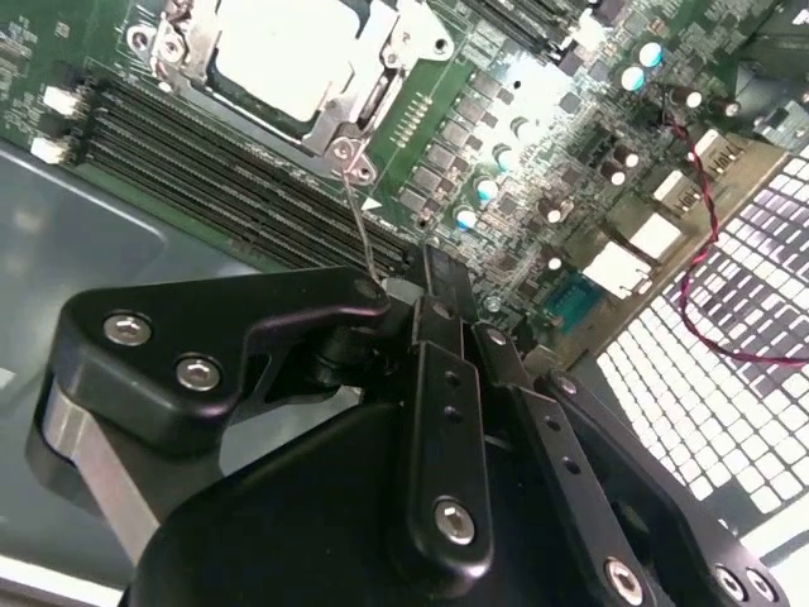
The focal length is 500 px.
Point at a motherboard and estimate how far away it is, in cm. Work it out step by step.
Location: (493, 132)
Edges: (80, 175), (722, 175)
Size in the image = 722 - 80 = 642 px
Physical size ≈ 25.8 cm
Distance from the camera = focal length × physical size / size in the image = 500 × 25.8 / 642 = 20.1 cm
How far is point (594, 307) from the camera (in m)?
0.224
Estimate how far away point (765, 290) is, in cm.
15.4
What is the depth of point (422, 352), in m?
0.097
